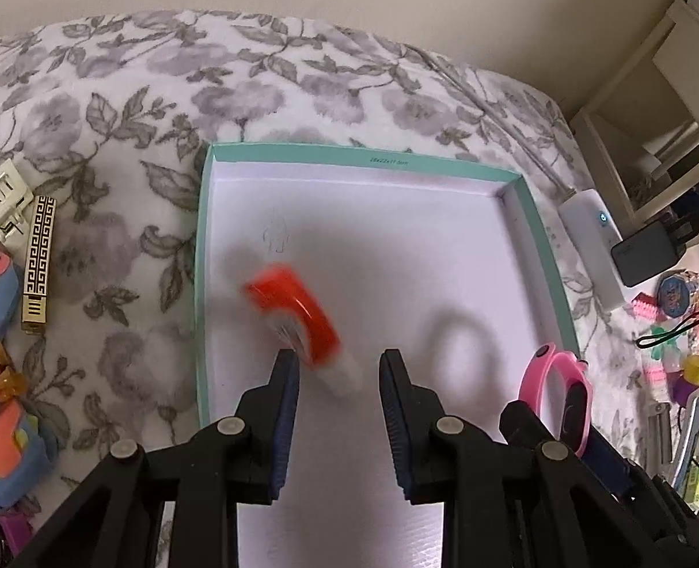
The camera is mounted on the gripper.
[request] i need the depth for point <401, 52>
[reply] 12.6 inches
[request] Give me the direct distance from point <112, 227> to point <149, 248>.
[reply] 1.2 inches
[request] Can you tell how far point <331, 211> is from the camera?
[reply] 8.6 inches
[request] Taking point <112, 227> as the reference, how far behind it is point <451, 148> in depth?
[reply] 4.0 inches
